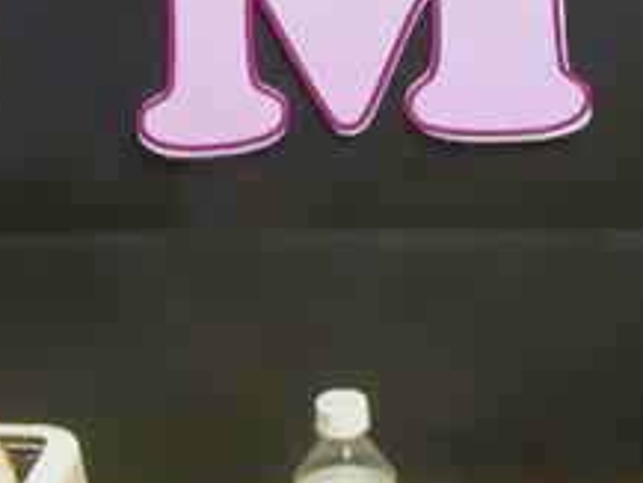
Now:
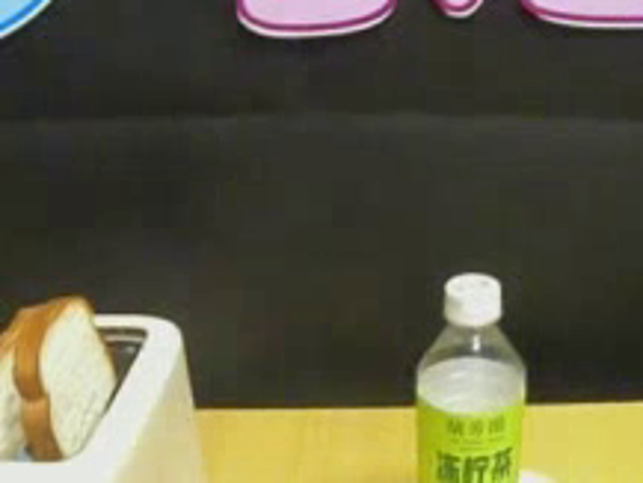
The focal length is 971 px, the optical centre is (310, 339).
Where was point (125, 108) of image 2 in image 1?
[34, 219]
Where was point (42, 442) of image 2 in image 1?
out of view
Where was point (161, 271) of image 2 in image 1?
[61, 382]
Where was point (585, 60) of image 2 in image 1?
[471, 172]
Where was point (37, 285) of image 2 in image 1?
out of view
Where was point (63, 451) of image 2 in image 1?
out of view
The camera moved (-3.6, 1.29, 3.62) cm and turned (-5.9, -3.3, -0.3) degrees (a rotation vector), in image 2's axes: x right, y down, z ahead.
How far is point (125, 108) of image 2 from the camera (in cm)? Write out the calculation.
In image 1: (34, 219)
Lens distortion: too large to triangulate
Estimated depth: about 68.6 cm
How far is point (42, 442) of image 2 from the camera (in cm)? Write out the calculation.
In image 1: out of view, so can't triangulate
Estimated depth: about 49.3 cm
